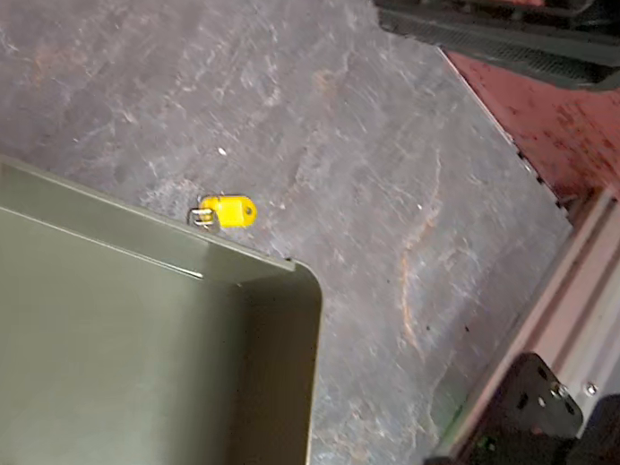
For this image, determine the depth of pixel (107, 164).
42.5 centimetres

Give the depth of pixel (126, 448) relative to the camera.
25.8 centimetres

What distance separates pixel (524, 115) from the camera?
73.2 centimetres

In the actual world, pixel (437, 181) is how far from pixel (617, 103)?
19.2 centimetres

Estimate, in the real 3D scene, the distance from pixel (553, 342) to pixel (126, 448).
47.4 centimetres

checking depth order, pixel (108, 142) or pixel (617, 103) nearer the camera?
Pixel (108, 142)

